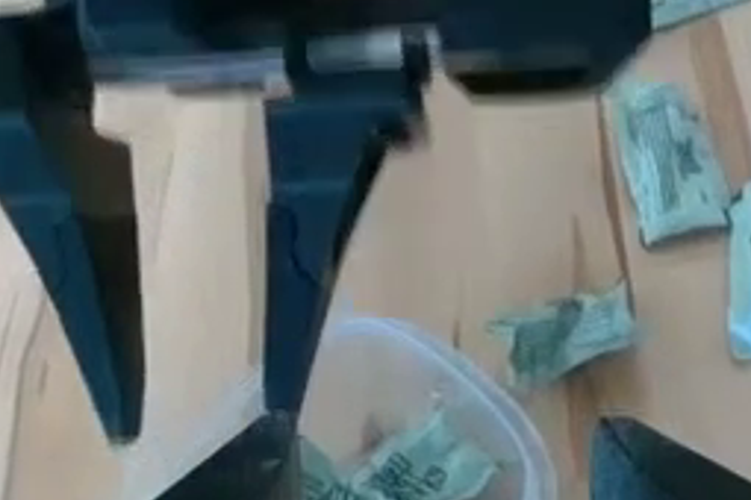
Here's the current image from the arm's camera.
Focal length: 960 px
Q: Could you estimate the x, y, z coordinates of the pale green packet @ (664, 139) relative to the camera? I'd like them in m, and the axes are x right, y down, z forward.
A: 0.096, -0.048, 0.301
